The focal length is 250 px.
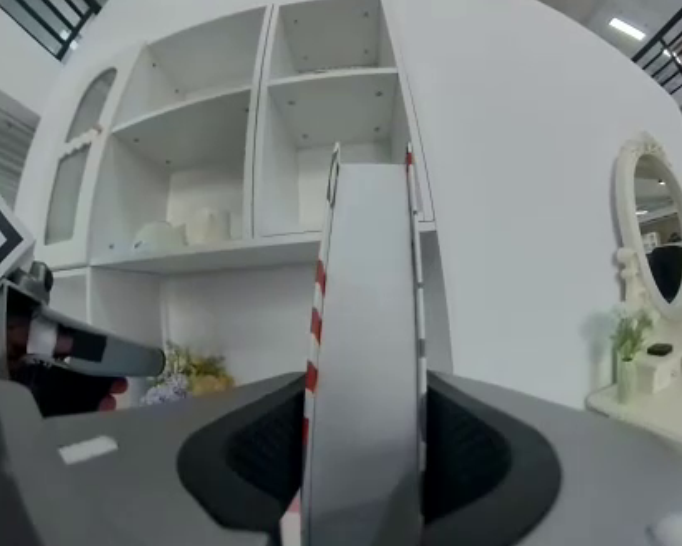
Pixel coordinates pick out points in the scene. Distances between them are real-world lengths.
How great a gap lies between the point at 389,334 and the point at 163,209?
804 mm

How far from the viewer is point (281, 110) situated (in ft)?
1.572

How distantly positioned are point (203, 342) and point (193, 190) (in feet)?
1.397

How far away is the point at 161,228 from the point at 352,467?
62.6cm

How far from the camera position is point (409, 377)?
9.4 cm

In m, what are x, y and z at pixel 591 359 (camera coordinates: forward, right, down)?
(0.506, 0.718, 0.274)

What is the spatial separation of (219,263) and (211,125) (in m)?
0.321

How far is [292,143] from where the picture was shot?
0.589 metres

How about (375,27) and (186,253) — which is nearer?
(186,253)

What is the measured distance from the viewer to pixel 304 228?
15.06 inches

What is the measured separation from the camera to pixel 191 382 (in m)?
0.526

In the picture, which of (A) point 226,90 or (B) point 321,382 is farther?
(A) point 226,90

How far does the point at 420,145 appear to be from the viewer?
0.359 metres

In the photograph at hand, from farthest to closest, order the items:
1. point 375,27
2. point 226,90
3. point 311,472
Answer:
point 375,27, point 226,90, point 311,472

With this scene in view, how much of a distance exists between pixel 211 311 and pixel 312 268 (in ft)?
0.960

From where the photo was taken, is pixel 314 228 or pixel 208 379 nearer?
pixel 314 228

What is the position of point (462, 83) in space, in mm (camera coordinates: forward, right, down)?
(593, 360, -586)

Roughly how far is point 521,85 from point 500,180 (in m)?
0.411

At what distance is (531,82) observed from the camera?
571mm

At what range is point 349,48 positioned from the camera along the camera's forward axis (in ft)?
1.887

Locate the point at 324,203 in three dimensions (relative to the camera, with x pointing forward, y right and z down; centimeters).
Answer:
(62.5, -4.4, -17.7)

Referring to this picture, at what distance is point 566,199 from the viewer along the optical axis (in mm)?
545

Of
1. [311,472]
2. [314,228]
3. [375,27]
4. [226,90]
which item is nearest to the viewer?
[311,472]
